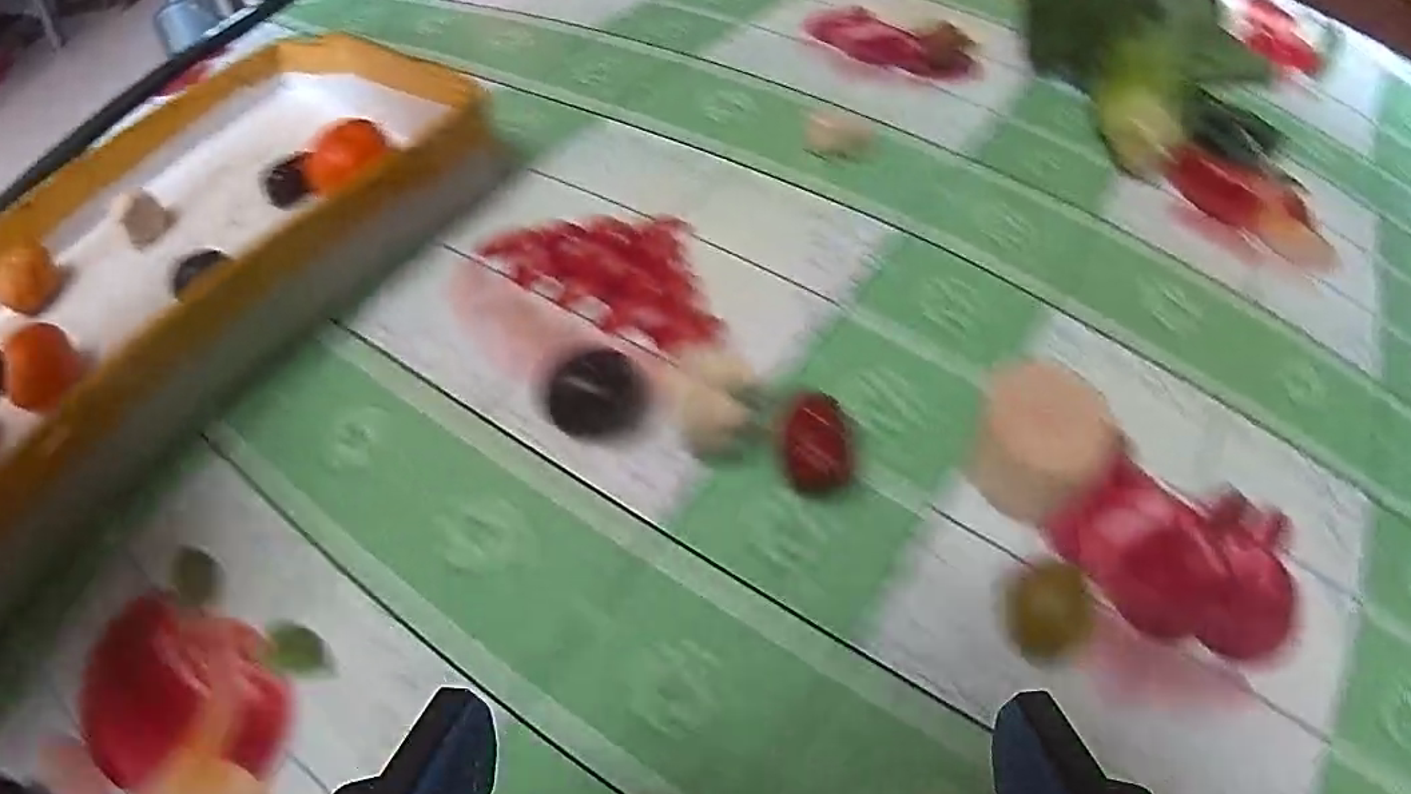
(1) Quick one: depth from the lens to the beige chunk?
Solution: 19.8 centimeters
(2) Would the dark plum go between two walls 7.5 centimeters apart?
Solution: yep
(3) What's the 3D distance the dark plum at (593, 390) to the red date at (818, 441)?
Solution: 7.0 centimeters
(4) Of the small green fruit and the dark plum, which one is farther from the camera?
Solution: the dark plum
